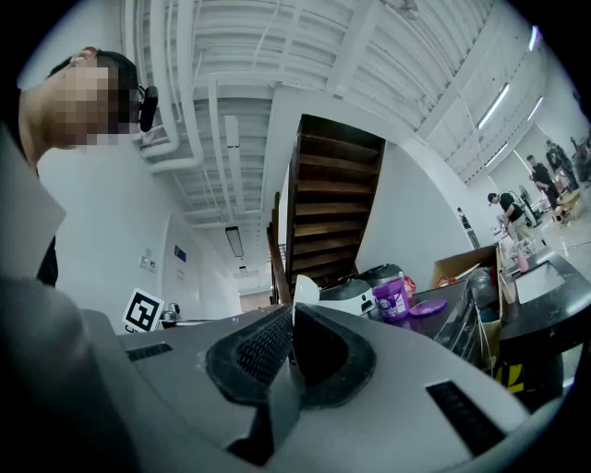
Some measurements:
Prompt: Camera distance of the spot at pixel <262, 192>?
1) 1088 cm
2) 585 cm
3) 169 cm
4) 315 cm
Response: 3

Prompt: Camera distance of the spot at pixel <284, 169>?
1) 62 cm
2) 146 cm
3) 40 cm
4) 95 cm
Response: 2

Prompt: Camera distance of the spot at pixel <223, 250>?
1) 3098 cm
2) 327 cm
3) 1464 cm
4) 692 cm
Response: 2

Prompt: Camera distance of the spot at pixel <368, 154>?
1) 307 cm
2) 153 cm
Response: 2

Prompt: Camera distance of the spot at pixel <320, 207>?
1) 506 cm
2) 169 cm
3) 292 cm
Response: 2

Prompt: Camera distance of the spot at pixel <291, 175>?
1) 396 cm
2) 281 cm
3) 199 cm
4) 141 cm
Response: 4

Prompt: Camera-to-spot at pixel <423, 240> range?
1) 1037 cm
2) 126 cm
3) 255 cm
4) 514 cm
Response: 2

